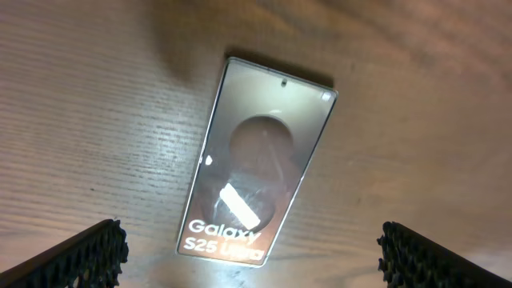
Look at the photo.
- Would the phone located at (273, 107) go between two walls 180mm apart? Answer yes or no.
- yes
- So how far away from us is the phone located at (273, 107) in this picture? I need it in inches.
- 7in
